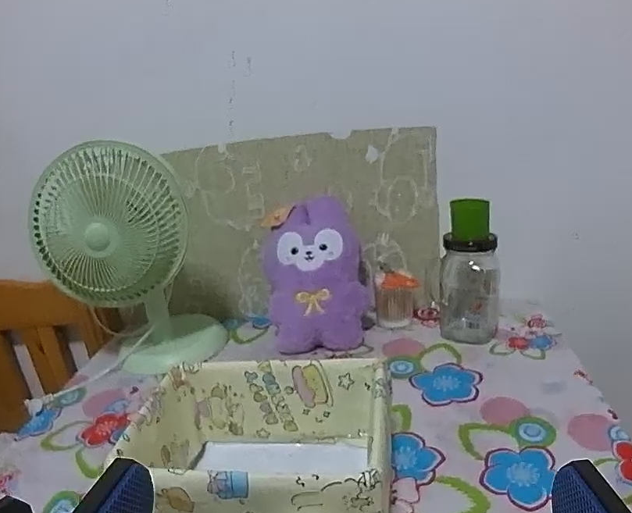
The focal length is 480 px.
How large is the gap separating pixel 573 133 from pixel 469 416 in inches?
18.46

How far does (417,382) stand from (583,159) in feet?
1.443

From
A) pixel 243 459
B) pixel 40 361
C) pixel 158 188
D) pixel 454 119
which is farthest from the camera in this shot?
pixel 40 361

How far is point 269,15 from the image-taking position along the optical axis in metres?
0.656

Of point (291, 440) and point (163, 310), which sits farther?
point (163, 310)

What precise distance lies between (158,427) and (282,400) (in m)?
0.114

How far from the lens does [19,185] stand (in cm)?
76.9

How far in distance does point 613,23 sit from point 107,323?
3.204 ft

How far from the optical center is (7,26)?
0.686 m

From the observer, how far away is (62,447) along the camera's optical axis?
1.552ft

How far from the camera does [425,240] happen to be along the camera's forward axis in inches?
28.44

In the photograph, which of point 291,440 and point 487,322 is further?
point 487,322

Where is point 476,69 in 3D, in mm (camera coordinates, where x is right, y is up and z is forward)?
(228, 281, 644)

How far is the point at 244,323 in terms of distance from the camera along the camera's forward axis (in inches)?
30.07

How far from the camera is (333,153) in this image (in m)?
0.704

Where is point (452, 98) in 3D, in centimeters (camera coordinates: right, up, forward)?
(19.4, 23.6, 66.0)

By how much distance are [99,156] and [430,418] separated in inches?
18.69

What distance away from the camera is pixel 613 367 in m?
0.730

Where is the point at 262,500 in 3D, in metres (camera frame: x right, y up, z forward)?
(-0.036, -0.152, 0.275)

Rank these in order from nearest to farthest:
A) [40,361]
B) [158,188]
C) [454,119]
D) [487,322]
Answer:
1. [158,188]
2. [487,322]
3. [454,119]
4. [40,361]

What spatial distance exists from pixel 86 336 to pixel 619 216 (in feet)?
3.062

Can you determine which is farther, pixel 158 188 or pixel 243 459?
pixel 158 188

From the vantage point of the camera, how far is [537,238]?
69.7 cm
